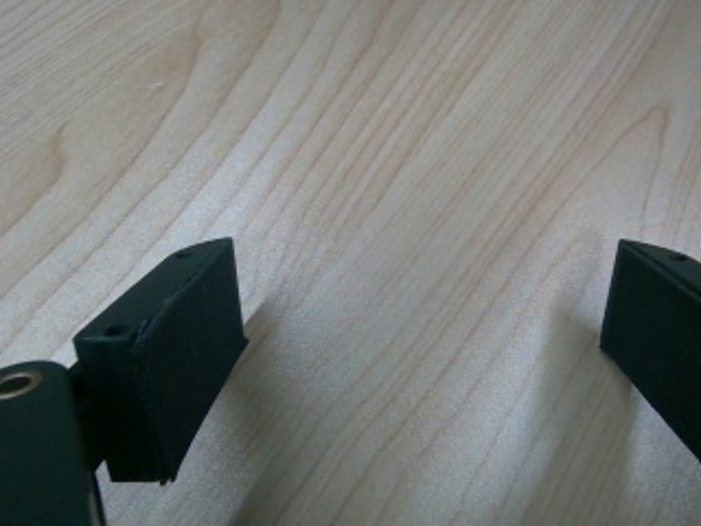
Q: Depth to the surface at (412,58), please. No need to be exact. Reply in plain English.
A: In this image, the depth of the surface at (412,58) is roughly 139 millimetres.
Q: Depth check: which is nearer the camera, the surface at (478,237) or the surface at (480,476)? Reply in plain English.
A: From the camera's viewpoint, the closer of the surface at (478,237) and the surface at (480,476) is the surface at (480,476).
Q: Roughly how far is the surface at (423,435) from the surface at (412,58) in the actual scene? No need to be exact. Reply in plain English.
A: distance from the surface at (423,435) to the surface at (412,58) is roughly 105 millimetres
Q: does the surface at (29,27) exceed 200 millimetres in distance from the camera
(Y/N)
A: N.
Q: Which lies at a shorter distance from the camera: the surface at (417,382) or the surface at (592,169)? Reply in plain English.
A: Comparing how far the surface at (417,382) and the surface at (592,169) are from the camera, the nearer is the surface at (417,382).
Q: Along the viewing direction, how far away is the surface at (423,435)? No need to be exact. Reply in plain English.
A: The camera is separated from the surface at (423,435) by 94 millimetres.
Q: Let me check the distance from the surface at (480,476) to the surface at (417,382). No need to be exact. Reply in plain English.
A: The surface at (417,382) lies at a distance from the surface at (480,476) of about 22 millimetres.
